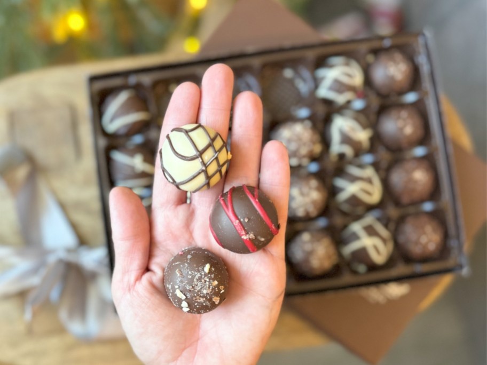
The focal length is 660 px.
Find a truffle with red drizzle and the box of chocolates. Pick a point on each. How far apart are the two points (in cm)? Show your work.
Truffle with red drizzle: pixel (244, 220), depth ~ 33.4 cm
Box of chocolates: pixel (329, 148), depth ~ 43.1 cm
Difference in the image plane ~ 6.9 cm
Depth difference = 43.1 - 33.4 = 9.7 cm
Straight-line distance = sqrt(difference in the image plane**2 + depth difference**2) = sqrt(6.9**2 + 9.7**2) = 11.9 cm
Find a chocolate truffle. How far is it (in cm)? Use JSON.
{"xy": [194, 157], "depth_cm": 34.3}
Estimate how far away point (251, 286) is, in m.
0.350
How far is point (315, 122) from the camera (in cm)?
43.0
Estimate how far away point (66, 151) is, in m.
0.444
